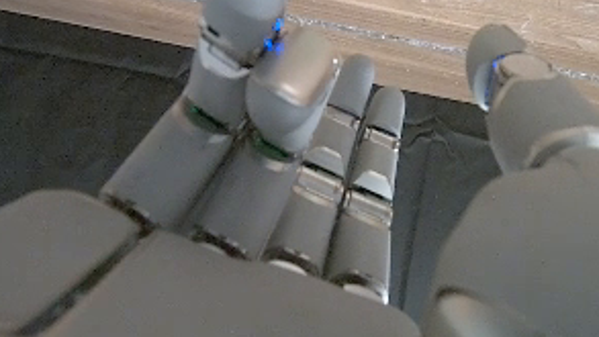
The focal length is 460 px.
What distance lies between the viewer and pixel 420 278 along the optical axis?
74.0cm

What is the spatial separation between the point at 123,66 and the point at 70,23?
94 millimetres

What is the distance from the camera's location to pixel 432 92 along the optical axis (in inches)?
27.48

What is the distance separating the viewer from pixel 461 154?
2.411ft

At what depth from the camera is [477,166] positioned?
2.410ft

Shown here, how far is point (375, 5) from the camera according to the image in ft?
1.286

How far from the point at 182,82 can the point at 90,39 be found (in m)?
0.151

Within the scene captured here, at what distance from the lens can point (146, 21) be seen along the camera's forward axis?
60.0 centimetres

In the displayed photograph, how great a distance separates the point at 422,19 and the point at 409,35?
52 millimetres

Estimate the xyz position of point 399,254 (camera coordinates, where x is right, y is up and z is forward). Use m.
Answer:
(0.166, -0.128, 0.739)

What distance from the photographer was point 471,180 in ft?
2.411

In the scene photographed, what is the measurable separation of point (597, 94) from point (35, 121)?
80.5cm

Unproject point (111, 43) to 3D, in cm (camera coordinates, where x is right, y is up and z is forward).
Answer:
(-28.8, 18.0, 72.3)

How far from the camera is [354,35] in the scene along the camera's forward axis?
49.0 centimetres

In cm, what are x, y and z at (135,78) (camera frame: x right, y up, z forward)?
(-25.4, 13.2, 73.3)

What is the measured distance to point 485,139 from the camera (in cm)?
73.3
